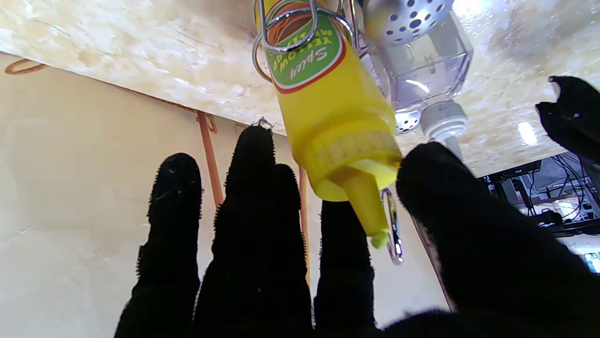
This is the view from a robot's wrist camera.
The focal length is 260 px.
<question>How far is the surface at (148,94) to the surface at (127,42)?</question>
<answer>The distance is about 7.1 cm.</answer>
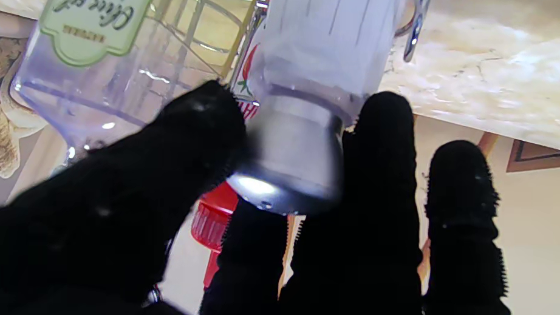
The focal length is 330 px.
<question>How far is the surface at (185,240) to the olive oil bottle at pixel (99,15)?</question>
<answer>The distance is about 27.6 cm.</answer>
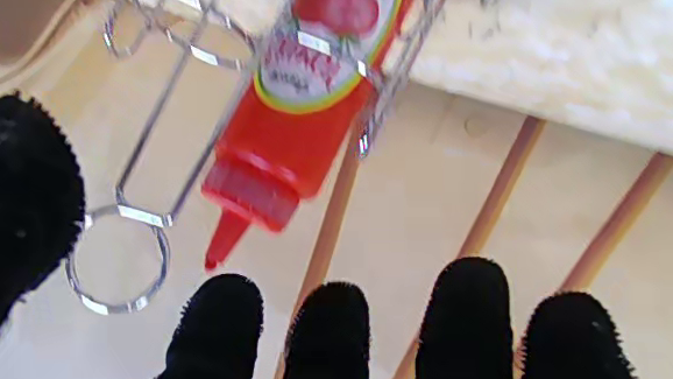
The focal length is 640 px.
<question>How far is the surface at (365,26) to the rack at pixel (162,43)?</question>
<answer>The distance is about 26.2 cm.</answer>
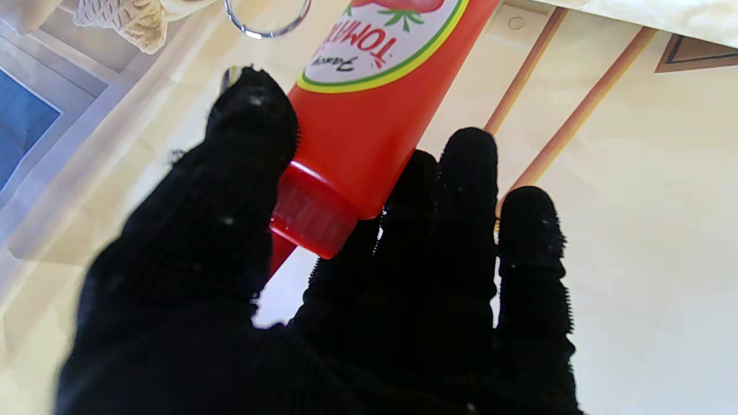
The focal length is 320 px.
<question>How far is the ketchup bottle at pixel (369,121) to the surface at (653,154)?</question>
<answer>The distance is about 24.8 cm.</answer>
